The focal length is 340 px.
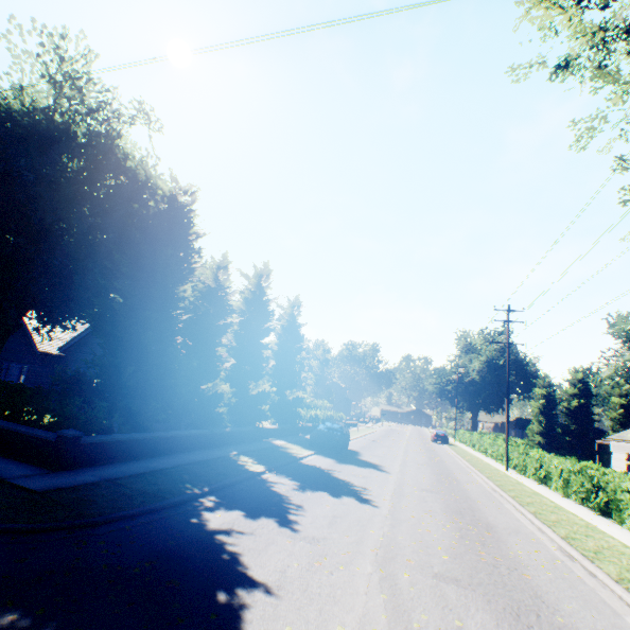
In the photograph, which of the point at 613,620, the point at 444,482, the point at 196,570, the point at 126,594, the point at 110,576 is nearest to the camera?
the point at 126,594

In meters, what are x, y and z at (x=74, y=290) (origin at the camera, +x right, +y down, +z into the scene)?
(-9.76, -0.99, 13.60)

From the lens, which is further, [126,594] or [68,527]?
[68,527]

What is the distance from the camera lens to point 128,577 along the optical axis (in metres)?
4.47

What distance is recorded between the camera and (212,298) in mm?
16247

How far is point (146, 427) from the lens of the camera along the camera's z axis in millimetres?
11670

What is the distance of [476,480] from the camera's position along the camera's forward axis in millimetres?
17721

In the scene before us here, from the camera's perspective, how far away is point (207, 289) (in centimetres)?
1615

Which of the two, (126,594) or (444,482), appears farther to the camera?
(444,482)

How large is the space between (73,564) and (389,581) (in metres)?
4.74

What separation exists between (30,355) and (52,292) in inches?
487

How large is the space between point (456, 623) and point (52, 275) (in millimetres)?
16477

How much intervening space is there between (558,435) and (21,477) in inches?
2381

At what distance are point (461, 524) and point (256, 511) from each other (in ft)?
19.1

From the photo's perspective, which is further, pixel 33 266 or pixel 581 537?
pixel 33 266

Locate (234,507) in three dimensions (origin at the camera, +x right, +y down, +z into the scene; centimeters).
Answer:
(-190, 457, 794)

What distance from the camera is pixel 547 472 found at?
18.1 meters

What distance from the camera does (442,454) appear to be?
96.7 ft

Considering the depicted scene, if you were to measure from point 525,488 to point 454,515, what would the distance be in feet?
31.5

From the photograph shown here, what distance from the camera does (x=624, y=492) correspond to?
1226 cm

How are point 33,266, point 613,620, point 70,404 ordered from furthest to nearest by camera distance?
point 33,266, point 70,404, point 613,620

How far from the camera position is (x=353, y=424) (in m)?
51.3

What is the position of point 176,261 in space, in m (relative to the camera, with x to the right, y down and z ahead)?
(-5.24, -2.01, 12.75)
